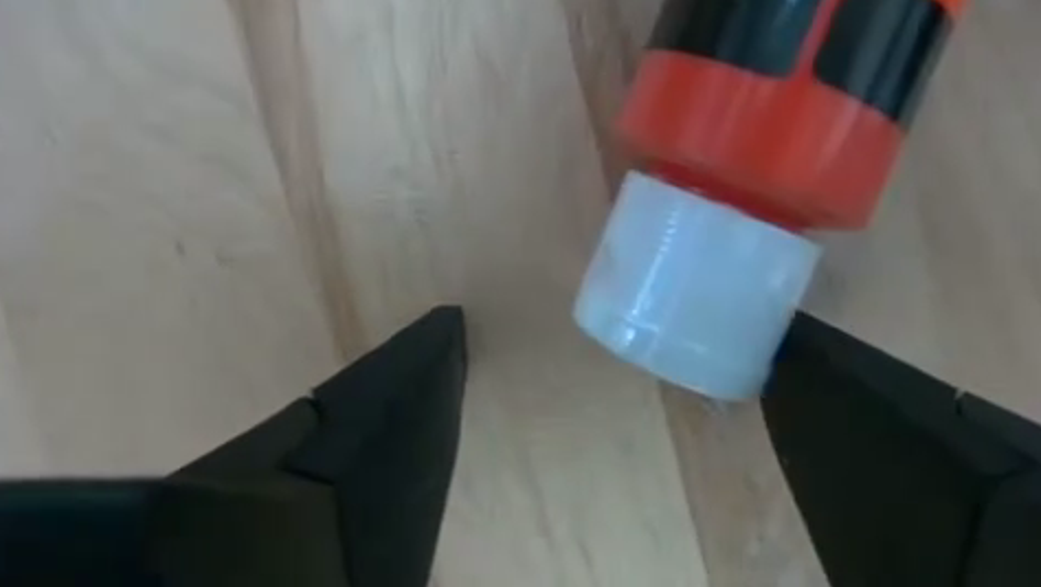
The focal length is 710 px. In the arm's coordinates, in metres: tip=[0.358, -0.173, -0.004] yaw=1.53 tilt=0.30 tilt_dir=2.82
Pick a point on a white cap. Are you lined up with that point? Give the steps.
White cap: at (699, 273)
Going straight down, the gripper lands at: (602, 326)
Error right in the picture ≈ 0.007 m
Error up in the picture ≈ 0.012 m
Picture right, in the arm's axes = (cos(yaw), sin(yaw)) = (cos(1.53), sin(1.53)) = (0.041, 0.999)
Picture up, in the arm's axes = (-sin(yaw), cos(yaw)) = (-0.999, 0.041)
Move = error right × picture right + error up × picture up = 0.007 × (0.041, 0.999) + 0.012 × (-0.999, 0.041) = (-0.012, 0.007) m
Goal = tip + move = (0.358, -0.173) + (-0.012, 0.007) = (0.346, -0.166) m
Distance to move = √((-0.012)² + 0.007²) = 0.014 m
Lined up (within 0.02 m)? 0.014 < 0.02, so yes
